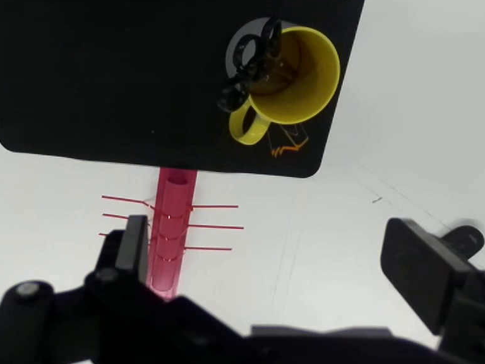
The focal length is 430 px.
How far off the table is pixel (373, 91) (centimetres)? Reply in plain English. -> Pixel (373, 91) is 0.0 cm above the table.
